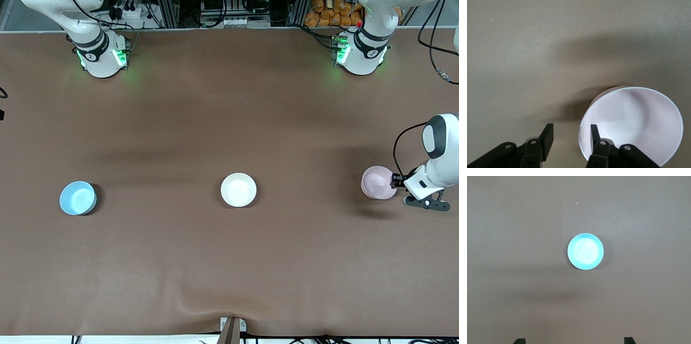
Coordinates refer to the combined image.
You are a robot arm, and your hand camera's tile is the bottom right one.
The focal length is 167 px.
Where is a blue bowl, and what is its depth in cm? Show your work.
Location: (585, 251)
Edges: (567, 251), (603, 251)
Apparent size = 603 − 567 = 36 px
Physical size ≈ 12.3 cm
Depth = focal length × physical size ÷ apparent size = 167 × 12.3 ÷ 36 = 57.1 cm
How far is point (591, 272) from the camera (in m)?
0.608
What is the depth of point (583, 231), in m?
0.579
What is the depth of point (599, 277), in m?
0.610
